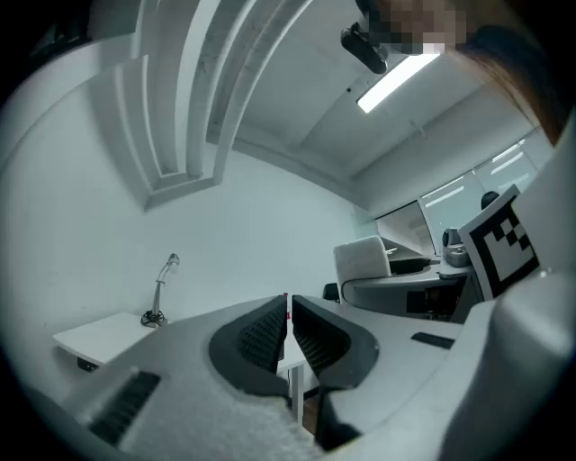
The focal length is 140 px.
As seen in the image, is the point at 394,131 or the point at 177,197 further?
the point at 394,131

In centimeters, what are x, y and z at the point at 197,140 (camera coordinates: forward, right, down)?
(72.1, -62.1, -61.1)

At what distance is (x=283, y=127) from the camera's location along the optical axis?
77.69 inches

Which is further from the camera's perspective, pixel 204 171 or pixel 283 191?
pixel 283 191

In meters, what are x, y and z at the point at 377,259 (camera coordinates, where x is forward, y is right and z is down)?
(0.119, 0.088, 0.030)

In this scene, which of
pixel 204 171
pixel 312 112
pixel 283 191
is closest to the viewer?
pixel 204 171

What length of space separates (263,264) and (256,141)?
1808 mm

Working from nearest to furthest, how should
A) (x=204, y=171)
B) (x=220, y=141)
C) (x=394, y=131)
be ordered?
(x=220, y=141) → (x=204, y=171) → (x=394, y=131)

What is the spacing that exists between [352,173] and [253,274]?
11.002 feet

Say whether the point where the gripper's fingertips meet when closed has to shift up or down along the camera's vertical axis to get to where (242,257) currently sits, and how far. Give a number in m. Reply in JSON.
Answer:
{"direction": "down", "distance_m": 0.164}

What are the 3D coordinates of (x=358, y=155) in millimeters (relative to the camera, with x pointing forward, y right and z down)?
(2643, 1566, -1677)

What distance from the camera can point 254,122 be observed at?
1833 mm

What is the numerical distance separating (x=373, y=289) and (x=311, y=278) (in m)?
1.306

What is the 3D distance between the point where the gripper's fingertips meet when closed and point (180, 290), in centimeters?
100.1

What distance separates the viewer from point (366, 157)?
266.9 centimetres

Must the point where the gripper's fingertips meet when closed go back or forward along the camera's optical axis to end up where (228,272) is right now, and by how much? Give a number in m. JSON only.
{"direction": "forward", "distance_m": 0.820}

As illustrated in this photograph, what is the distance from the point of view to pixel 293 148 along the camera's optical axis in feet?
7.439

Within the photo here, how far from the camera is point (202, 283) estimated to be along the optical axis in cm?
80.5

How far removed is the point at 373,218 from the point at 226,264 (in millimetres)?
2917

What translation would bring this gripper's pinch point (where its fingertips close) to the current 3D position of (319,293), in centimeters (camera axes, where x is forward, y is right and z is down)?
(119.5, 31.0, 61.1)

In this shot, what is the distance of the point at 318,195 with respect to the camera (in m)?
1.877

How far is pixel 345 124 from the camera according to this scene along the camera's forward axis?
2.027 meters

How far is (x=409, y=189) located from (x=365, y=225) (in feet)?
4.556

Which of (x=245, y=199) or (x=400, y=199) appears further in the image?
(x=400, y=199)

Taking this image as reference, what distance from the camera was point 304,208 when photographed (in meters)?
1.623

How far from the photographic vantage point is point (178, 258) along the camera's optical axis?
58.5 cm

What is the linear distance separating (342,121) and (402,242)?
451.7 centimetres
